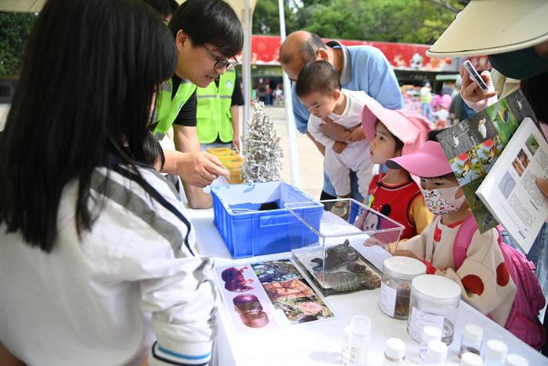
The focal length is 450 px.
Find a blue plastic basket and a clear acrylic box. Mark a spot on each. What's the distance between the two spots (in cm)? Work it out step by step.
Blue plastic basket: pixel (261, 223), depth ≈ 122.9 cm
Clear acrylic box: pixel (342, 245), depth ≈ 114.1 cm
Offset across the image ≈ 21.3 cm
Depth offset = 122.9 - 114.1 = 8.8 cm
Total distance = sqrt(offset across the image^2 + depth offset^2) = sqrt(21.3^2 + 8.8^2) = 23.0 cm
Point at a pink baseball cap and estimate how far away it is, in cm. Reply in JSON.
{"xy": [396, 125], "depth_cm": 155.8}
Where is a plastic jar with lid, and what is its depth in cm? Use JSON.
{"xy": [433, 306], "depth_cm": 88.1}
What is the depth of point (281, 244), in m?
1.277
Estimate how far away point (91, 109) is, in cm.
73.5
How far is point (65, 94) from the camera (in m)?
0.727
